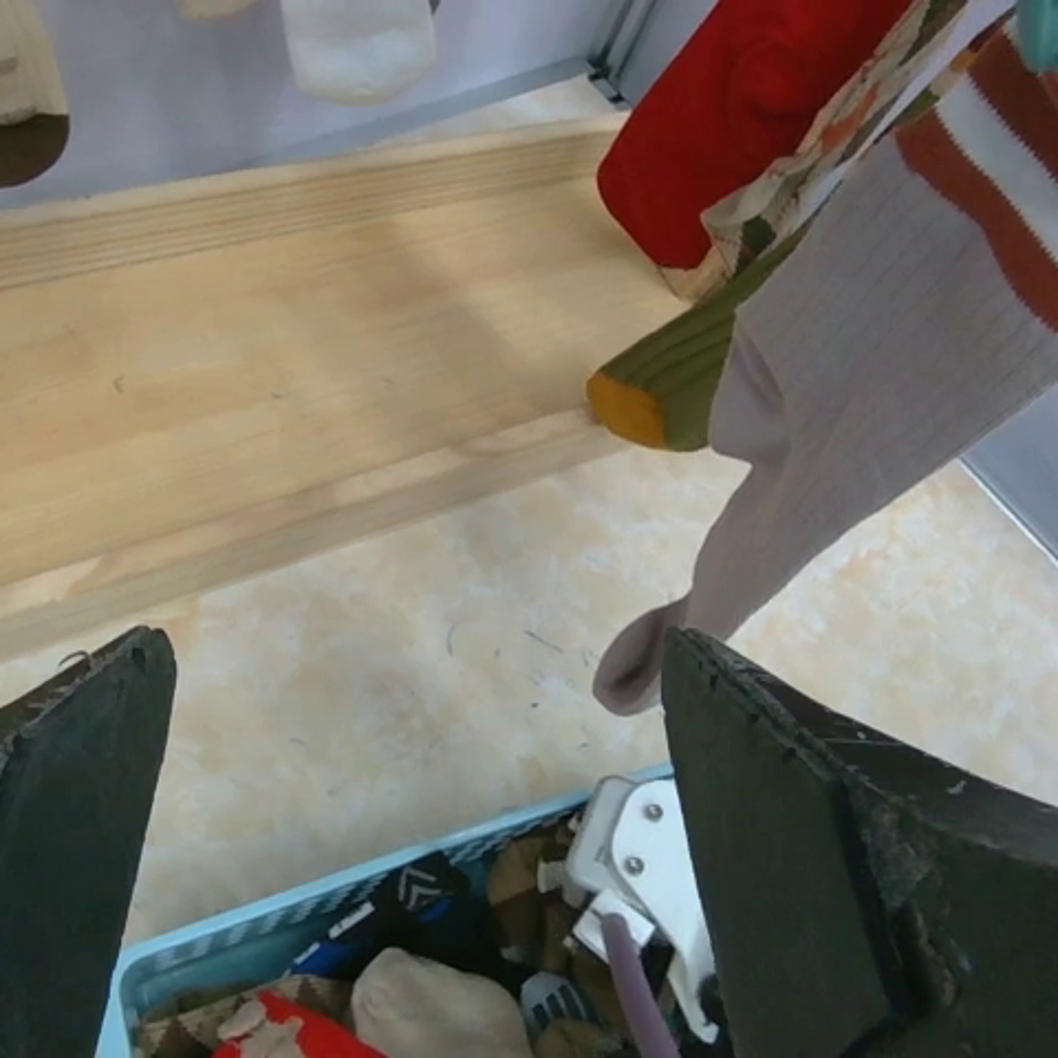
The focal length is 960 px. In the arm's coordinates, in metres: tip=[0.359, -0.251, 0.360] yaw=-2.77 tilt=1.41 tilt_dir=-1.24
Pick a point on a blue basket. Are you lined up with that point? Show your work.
Blue basket: pixel (245, 942)
Where the gripper would land if lowered straight down: (273, 923)
Offset right in the image ≈ -0.009 m
Offset up in the image ≈ -0.003 m
Image right, in the arm's axes = (cos(yaw), sin(yaw)) = (cos(-2.77), sin(-2.77)) = (-0.932, -0.363)
Image up, in the arm's axes = (-sin(yaw), cos(yaw)) = (0.363, -0.932)
Move = offset right × image right + offset up × image up = -0.009 × (-0.932, -0.363) + (-0.003) × (0.363, -0.932) = (0.007, 0.006) m
Goal = tip + move = (0.359, -0.251) + (0.007, 0.006) = (0.366, -0.245) m
Distance to move = √(0.007² + 0.006²) = 0.009 m
Lined up (within 0.02 m)? 0.009 < 0.02, so yes
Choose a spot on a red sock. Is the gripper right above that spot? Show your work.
Red sock: pixel (726, 111)
Where the gripper would land if lowered straight down: (273, 923)
Offset right in the image ≈ 0.172 m
Offset up in the image ≈ 0.336 m
Image right, in the arm's axes = (cos(yaw), sin(yaw)) = (cos(-2.77), sin(-2.77)) = (-0.932, -0.363)
Image up, in the arm's axes = (-sin(yaw), cos(yaw)) = (0.363, -0.932)
Move = offset right × image right + offset up × image up = 0.172 × (-0.932, -0.363) + 0.336 × (0.363, -0.932) = (-0.038, -0.376) m
Goal = tip + move = (0.359, -0.251) + (-0.038, -0.376) = (0.321, -0.627) m
Distance to move = √((-0.038)² + (-0.376)²) = 0.378 m
Lined up (within 0.02 m)? 0.378 ≥ 0.02, so no
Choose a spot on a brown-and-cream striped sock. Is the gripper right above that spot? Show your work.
Brown-and-cream striped sock: pixel (1039, 203)
Where the gripper would land if lowered straight down: (273, 923)
Offset right in the image ≈ 0.130 m
Offset up in the image ≈ 0.103 m
Image right, in the arm's axes = (cos(yaw), sin(yaw)) = (cos(-2.77), sin(-2.77)) = (-0.932, -0.363)
Image up, in the arm's axes = (-sin(yaw), cos(yaw)) = (0.363, -0.932)
Move = offset right × image right + offset up × image up = 0.130 × (-0.932, -0.363) + 0.103 × (0.363, -0.932) = (-0.084, -0.143) m
Goal = tip + move = (0.359, -0.251) + (-0.084, -0.143) = (0.275, -0.394) m
Distance to move = √((-0.084)² + (-0.143)²) = 0.166 m
Lined up (within 0.02 m)? 0.166 ≥ 0.02, so no
